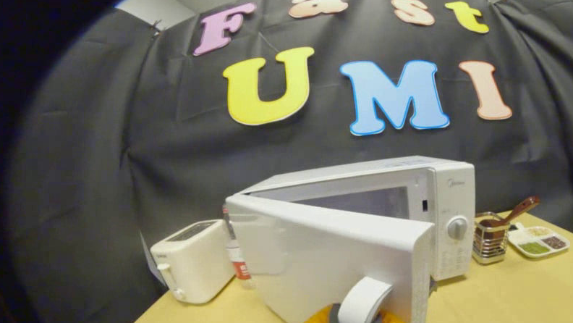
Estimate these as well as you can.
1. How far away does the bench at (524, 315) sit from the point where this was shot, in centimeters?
~13 centimeters
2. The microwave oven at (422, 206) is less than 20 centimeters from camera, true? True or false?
False
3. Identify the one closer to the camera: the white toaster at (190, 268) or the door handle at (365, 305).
The door handle
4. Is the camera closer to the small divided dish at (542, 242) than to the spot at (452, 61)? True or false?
True
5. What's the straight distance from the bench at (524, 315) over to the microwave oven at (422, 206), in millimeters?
~311 millimeters
